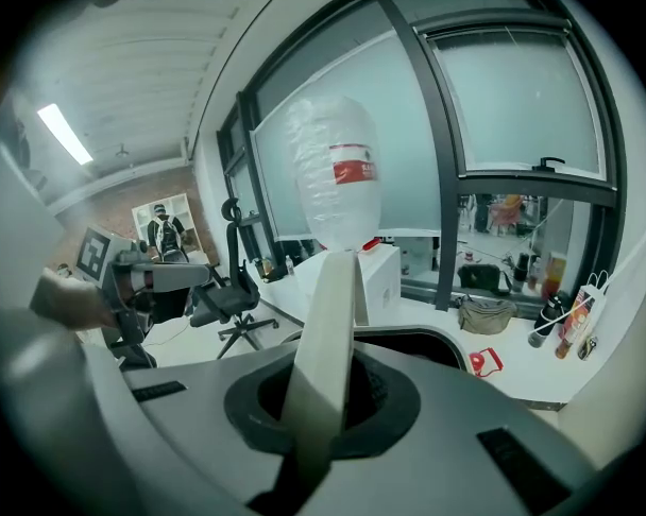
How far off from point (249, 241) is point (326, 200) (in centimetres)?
245.4

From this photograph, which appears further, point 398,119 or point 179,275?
point 398,119

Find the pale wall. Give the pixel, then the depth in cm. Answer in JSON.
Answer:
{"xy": [208, 177], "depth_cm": 198.4}

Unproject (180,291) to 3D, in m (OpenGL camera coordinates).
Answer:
(-0.213, -0.049, -0.191)

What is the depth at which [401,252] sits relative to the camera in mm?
1164

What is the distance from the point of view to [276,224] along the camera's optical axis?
177.4 cm

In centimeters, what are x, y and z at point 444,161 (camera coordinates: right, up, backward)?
(53.7, 43.0, -54.4)

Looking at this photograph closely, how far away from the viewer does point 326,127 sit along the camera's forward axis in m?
0.34

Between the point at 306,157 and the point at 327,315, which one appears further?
the point at 306,157

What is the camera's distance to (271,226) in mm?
1798

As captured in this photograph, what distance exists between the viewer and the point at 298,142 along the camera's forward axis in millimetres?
377

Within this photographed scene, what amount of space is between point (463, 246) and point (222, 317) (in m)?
1.66

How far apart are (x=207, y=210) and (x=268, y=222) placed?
68.46 inches

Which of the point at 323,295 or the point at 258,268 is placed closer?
the point at 323,295

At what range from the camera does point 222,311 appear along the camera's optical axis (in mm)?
1039

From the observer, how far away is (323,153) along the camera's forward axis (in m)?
0.37

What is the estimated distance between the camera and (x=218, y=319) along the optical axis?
40.38 inches

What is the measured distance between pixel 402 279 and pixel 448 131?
95.7 centimetres
